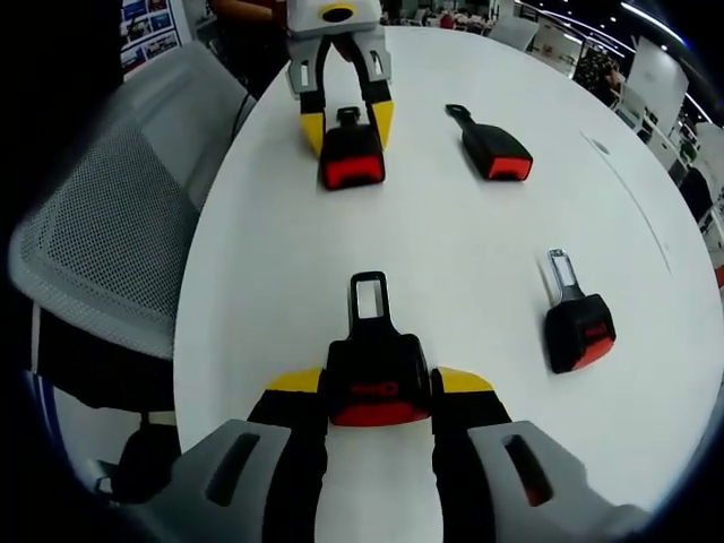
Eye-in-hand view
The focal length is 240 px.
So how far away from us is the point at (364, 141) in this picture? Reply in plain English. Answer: In camera coordinates, the point at (364, 141) has a depth of 0.178 m.
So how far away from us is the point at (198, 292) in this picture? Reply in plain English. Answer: In camera coordinates, the point at (198, 292) has a depth of 0.155 m.
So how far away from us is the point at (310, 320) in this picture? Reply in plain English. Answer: In camera coordinates, the point at (310, 320) has a depth of 0.141 m.
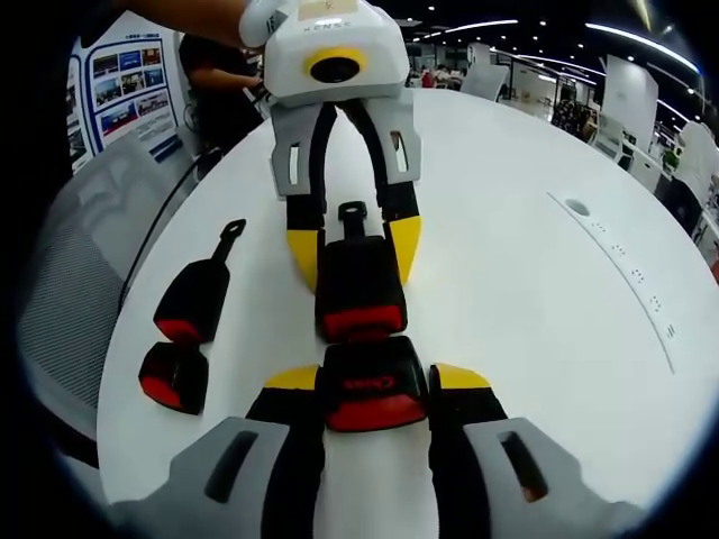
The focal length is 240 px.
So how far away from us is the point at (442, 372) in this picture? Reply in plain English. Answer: In camera coordinates, the point at (442, 372) has a depth of 0.097 m.
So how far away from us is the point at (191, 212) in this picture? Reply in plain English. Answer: In camera coordinates, the point at (191, 212) has a depth of 0.294 m.
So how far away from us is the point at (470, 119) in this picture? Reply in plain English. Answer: In camera coordinates, the point at (470, 119) has a depth of 0.545 m.
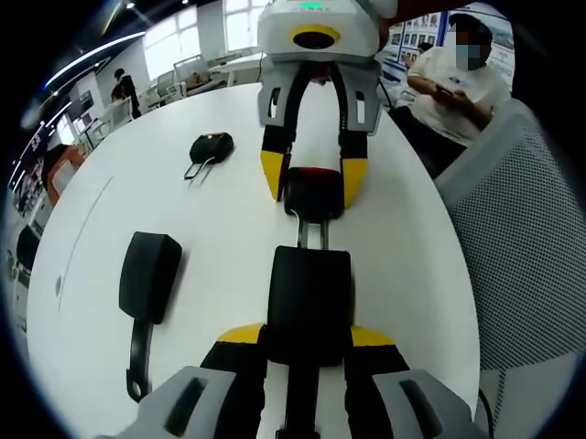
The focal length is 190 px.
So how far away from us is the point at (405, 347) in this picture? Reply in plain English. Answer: In camera coordinates, the point at (405, 347) has a depth of 0.114 m.
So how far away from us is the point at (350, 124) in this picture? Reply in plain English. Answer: In camera coordinates, the point at (350, 124) has a depth of 0.134 m.
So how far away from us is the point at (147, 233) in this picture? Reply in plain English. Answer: In camera coordinates, the point at (147, 233) has a depth of 0.130 m.
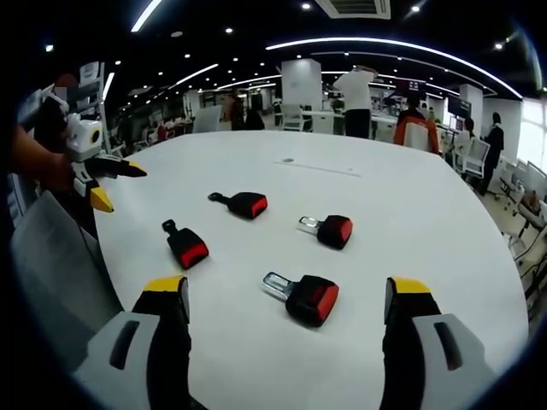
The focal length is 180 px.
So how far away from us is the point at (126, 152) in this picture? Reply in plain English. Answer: In camera coordinates, the point at (126, 152) has a depth of 3.447 m.
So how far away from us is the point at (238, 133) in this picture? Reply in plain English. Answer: In camera coordinates, the point at (238, 133) has a depth of 1.312 m.
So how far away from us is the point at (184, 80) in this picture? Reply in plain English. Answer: In camera coordinates, the point at (184, 80) has a depth of 4.913 m.
